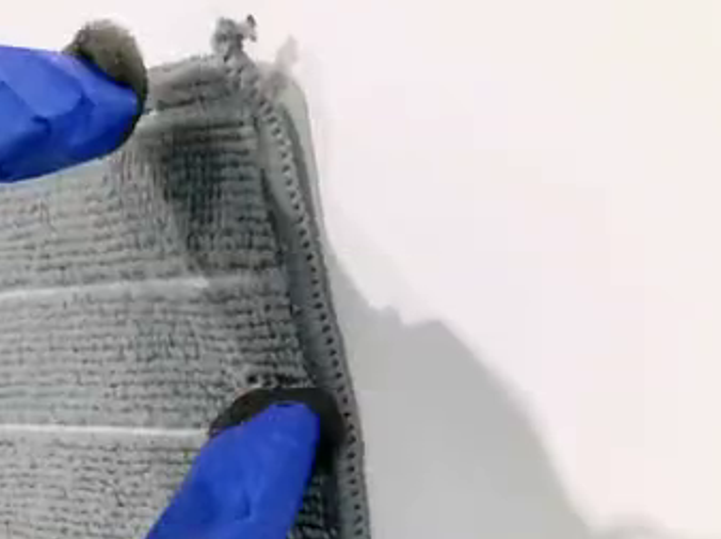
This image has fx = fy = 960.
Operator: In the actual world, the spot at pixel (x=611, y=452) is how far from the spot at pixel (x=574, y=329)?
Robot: around 1.7 cm
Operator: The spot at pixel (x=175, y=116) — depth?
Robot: around 16.4 cm
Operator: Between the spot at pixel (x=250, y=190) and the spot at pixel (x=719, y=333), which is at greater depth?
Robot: the spot at pixel (x=250, y=190)
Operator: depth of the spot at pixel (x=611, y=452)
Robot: around 12.6 cm
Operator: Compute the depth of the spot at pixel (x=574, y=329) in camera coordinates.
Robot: around 12.9 cm
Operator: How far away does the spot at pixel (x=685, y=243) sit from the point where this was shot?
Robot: around 11.9 cm
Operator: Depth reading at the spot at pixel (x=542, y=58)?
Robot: around 12.9 cm
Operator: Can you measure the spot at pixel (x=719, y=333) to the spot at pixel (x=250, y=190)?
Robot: around 7.6 cm
